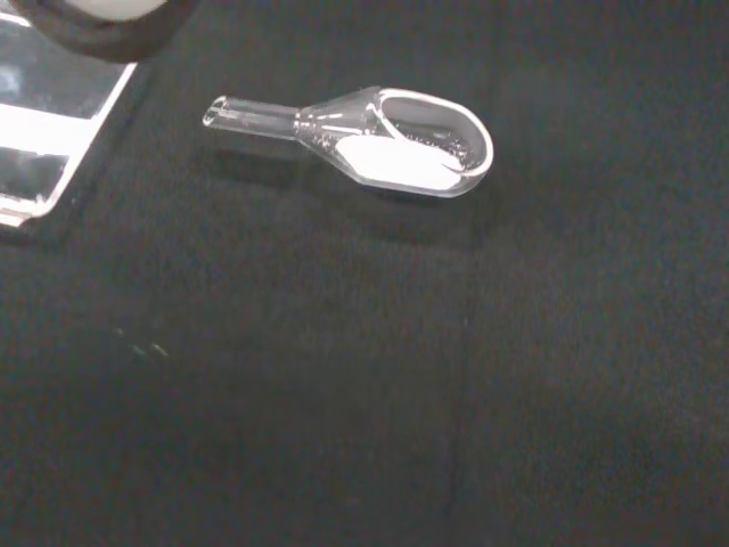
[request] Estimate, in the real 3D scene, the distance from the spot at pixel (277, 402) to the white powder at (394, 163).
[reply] 10.1 cm
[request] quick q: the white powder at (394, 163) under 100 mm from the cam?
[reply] Nope
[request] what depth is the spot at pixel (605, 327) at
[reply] 24.4 cm
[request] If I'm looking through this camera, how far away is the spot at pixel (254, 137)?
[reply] 27.1 cm
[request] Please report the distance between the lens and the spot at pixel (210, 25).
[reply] 29.9 cm
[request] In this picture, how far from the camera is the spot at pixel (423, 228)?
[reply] 25.7 cm
